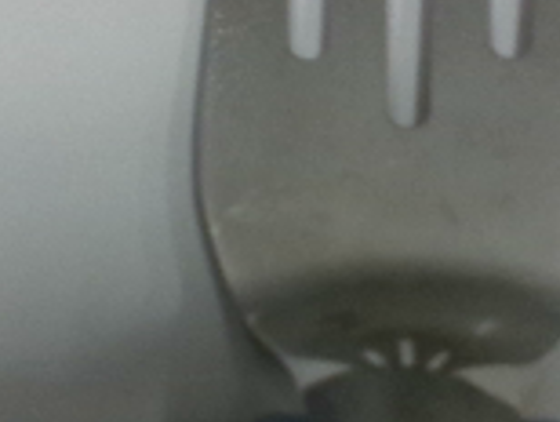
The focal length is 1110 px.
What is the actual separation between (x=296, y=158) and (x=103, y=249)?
0.022 metres

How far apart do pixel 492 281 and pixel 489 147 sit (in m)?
0.014

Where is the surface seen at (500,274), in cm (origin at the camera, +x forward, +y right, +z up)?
(10.0, 2.0, -0.6)

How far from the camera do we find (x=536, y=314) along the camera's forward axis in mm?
99

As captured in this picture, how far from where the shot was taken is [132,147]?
0.115m

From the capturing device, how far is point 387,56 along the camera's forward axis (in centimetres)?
11.0

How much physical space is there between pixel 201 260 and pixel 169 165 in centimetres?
1.1

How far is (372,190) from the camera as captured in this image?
0.103m

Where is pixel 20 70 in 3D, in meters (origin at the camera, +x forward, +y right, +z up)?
(0.120, -0.028, 0.015)

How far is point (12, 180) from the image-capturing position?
4.53 inches

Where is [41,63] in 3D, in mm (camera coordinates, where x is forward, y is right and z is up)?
(120, -25, 16)

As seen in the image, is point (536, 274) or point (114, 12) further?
point (114, 12)

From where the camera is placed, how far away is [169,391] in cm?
10.5

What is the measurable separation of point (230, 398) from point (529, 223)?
0.032 metres

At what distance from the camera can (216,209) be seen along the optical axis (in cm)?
10.3

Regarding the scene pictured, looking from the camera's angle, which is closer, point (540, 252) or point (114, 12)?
point (540, 252)

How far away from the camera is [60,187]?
0.114 metres

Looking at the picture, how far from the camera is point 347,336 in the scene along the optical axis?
0.097 m

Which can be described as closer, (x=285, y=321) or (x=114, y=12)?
(x=285, y=321)

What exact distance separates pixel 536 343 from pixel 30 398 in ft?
0.156
